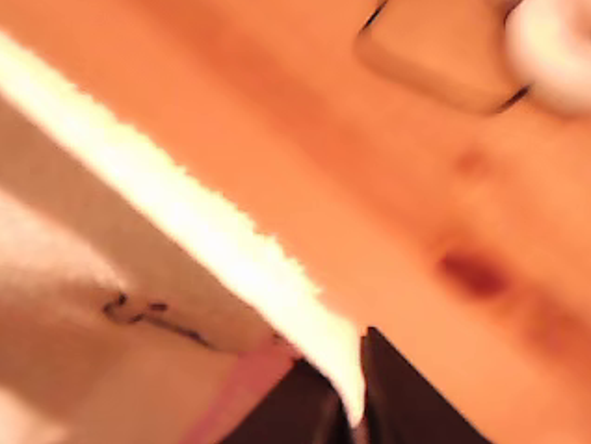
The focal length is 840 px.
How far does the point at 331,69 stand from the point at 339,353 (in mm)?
381

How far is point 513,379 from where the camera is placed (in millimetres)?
416

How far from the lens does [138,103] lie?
424 mm

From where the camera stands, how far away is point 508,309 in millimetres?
438

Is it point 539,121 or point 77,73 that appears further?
point 539,121

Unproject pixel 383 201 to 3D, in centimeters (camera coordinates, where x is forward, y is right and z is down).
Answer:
(44.6, 4.7, -1.1)

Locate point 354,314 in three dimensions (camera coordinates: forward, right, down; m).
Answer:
(0.404, 0.028, 0.044)

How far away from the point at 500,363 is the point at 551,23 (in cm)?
22.5

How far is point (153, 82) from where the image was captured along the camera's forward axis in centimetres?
43.4

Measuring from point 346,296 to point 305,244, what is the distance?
32 millimetres

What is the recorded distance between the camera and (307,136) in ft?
1.48

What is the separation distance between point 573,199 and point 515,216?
0.05 meters

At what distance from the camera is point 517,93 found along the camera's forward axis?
528mm

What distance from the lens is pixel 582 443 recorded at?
41.1cm

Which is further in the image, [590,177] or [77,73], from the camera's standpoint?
[590,177]

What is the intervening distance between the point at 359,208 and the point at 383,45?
12.5cm

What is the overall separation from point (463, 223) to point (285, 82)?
0.12 metres

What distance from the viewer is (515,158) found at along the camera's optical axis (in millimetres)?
497

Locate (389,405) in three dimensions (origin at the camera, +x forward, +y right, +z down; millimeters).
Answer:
(103, 11, 22)

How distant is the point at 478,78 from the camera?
523 mm
